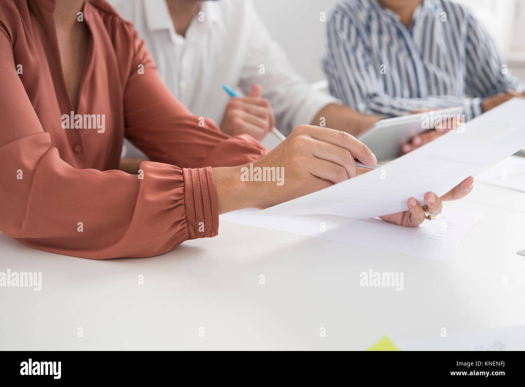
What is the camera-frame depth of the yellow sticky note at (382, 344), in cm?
44.2
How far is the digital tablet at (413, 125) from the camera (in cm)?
109.4
